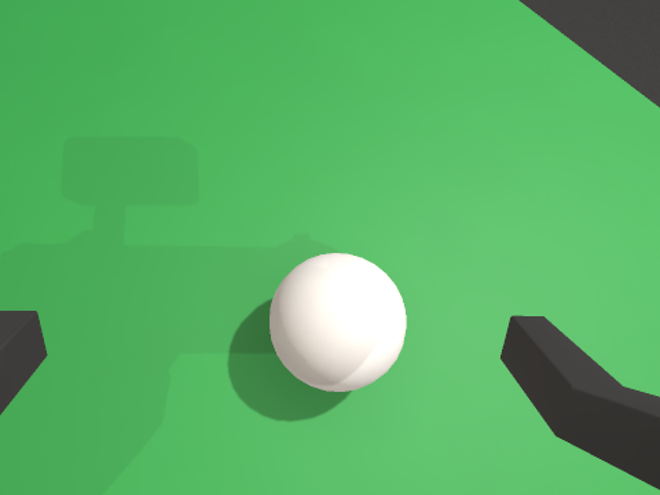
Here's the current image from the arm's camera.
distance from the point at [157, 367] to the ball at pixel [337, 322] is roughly 109 millimeters
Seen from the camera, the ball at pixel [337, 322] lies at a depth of 188 millimeters.
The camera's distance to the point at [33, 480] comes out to 204 millimeters.
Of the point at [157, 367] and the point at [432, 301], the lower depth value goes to the point at [157, 367].
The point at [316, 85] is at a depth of 328 millimeters.
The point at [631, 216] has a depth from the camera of 312 millimeters.
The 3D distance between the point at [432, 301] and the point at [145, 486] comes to 180 millimeters.
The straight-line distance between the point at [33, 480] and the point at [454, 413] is 211 millimeters.
